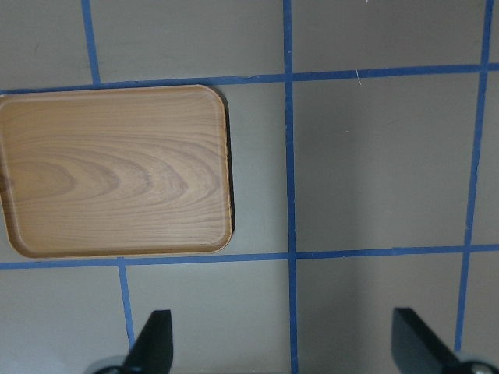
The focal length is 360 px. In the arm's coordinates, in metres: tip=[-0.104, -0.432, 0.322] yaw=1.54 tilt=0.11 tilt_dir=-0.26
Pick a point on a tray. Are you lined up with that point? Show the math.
Tray: pixel (113, 171)
Where the gripper would land: (267, 178)
Error right in the image ≈ -0.204 m
Error up in the image ≈ 0.010 m
Image right, in the arm's axes = (cos(yaw), sin(yaw)) = (cos(1.54), sin(1.54)) = (0.031, 1.000)
Image up, in the arm's axes = (-sin(yaw), cos(yaw)) = (-1.000, 0.031)
Move = error right × image right + error up × image up = -0.204 × (0.031, 1.000) + 0.010 × (-1.000, 0.031) = (-0.016, -0.204) m
Goal = tip + move = (-0.104, -0.432) + (-0.016, -0.204) = (-0.120, -0.636) m
Length of the move = √((-0.016)² + (-0.204)²) = 0.205 m
Lined up (within 0.02 m)? 0.205 ≥ 0.02, so no
